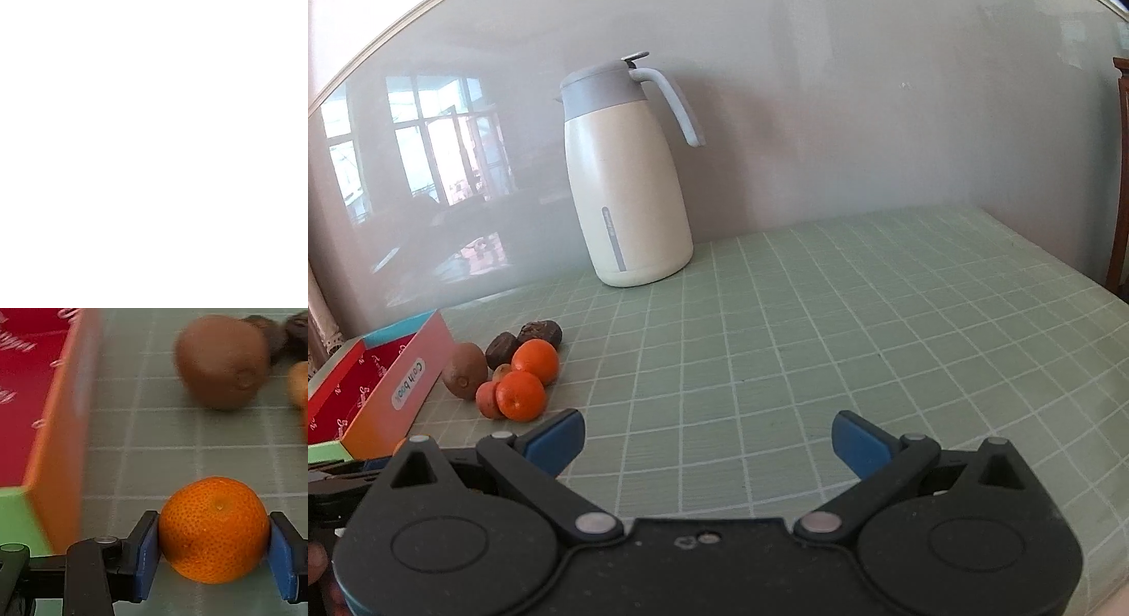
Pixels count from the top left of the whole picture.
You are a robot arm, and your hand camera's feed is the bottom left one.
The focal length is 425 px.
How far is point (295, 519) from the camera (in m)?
0.177
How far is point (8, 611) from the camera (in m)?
0.068
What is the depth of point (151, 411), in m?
0.239
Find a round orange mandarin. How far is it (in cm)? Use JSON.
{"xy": [214, 536], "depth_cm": 12.3}
